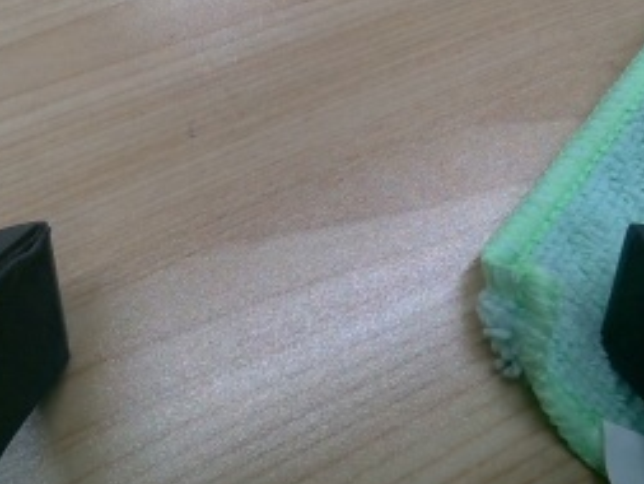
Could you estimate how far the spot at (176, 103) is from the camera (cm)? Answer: 11 cm.
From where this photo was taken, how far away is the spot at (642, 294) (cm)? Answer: 8 cm.
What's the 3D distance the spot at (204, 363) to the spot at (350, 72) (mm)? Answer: 68 mm.
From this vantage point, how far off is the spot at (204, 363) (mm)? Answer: 93 mm.
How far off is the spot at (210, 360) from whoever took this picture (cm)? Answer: 9 cm.
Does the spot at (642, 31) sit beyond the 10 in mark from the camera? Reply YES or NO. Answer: NO.
